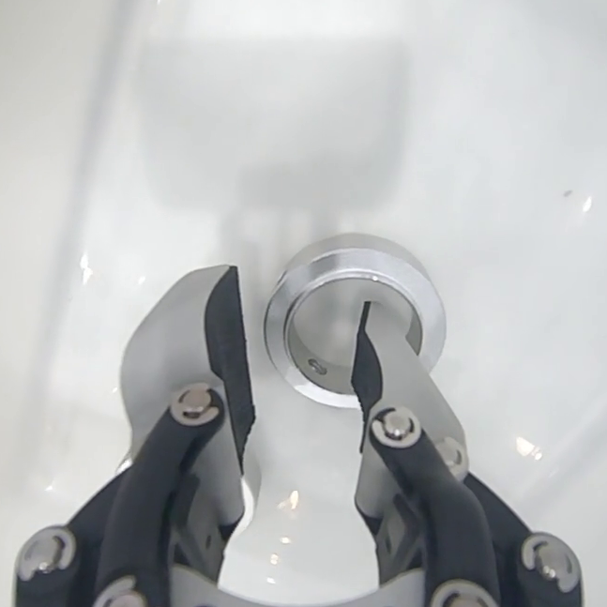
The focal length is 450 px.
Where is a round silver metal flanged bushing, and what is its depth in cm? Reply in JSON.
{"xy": [314, 311], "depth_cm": 13.6}
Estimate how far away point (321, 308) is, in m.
0.135
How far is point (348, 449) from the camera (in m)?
0.161
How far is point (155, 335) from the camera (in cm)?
10.3
